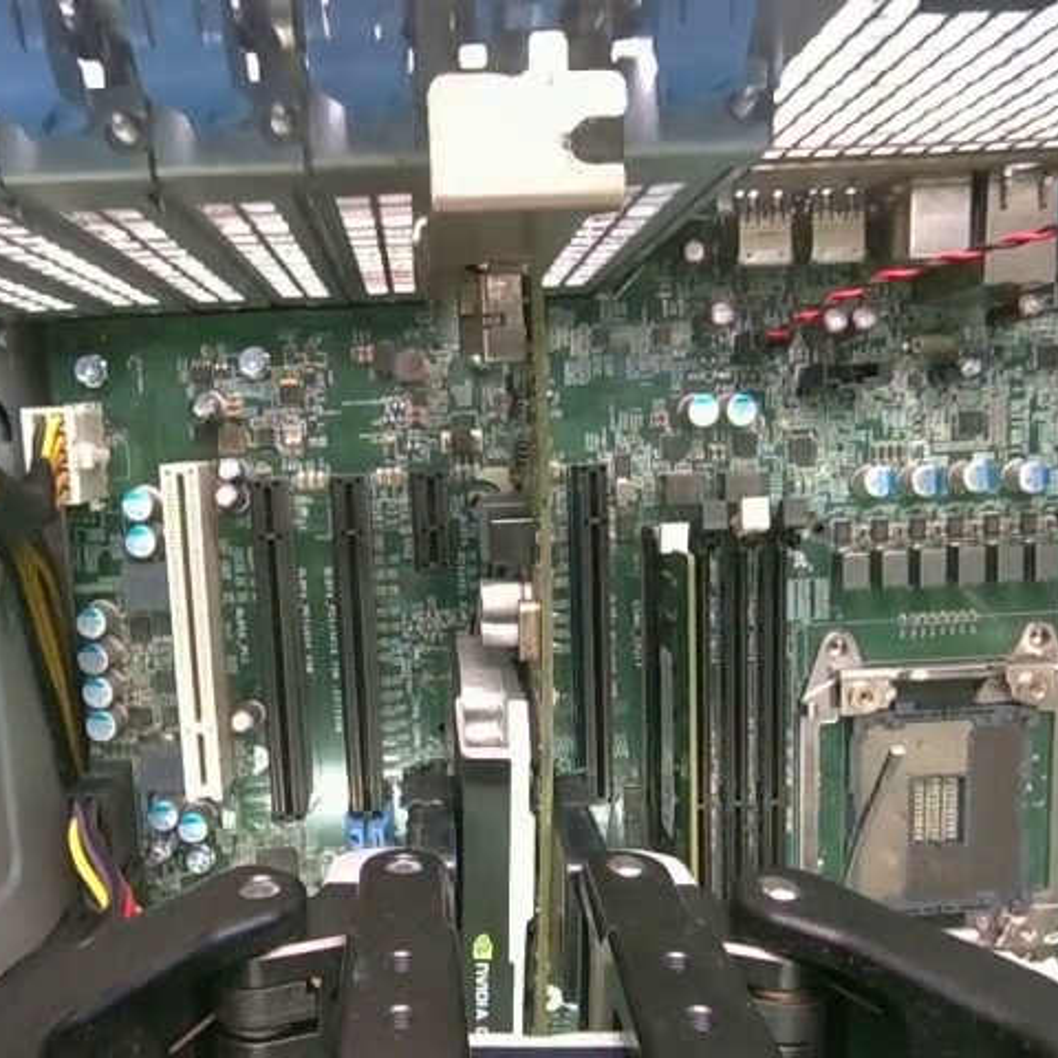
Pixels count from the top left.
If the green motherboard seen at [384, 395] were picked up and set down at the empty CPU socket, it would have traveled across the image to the right.
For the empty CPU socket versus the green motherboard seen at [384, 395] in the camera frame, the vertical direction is down.
